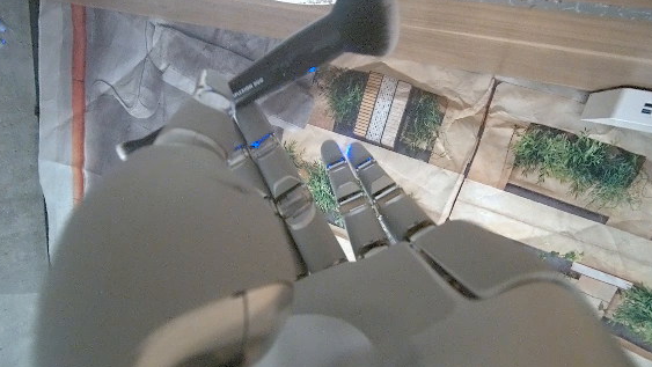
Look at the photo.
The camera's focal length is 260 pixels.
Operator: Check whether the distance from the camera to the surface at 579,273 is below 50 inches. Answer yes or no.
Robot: Yes
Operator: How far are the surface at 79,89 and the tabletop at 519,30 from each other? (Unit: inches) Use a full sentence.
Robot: The distance of the surface at 79,89 from the tabletop at 519,30 is about 37.6 inches.
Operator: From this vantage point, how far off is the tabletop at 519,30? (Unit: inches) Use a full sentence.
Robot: The distance from the camera to the tabletop at 519,30 is 12.0 inches.
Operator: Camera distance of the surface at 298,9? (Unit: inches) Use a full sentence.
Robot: The camera is separated from the surface at 298,9 by 15.3 inches.
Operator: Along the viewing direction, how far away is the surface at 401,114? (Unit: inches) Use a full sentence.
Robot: The distance from the camera to the surface at 401,114 comes out to 20.8 inches.
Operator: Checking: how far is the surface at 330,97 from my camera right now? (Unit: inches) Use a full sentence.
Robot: In this image, the depth of the surface at 330,97 is roughly 21.6 inches.
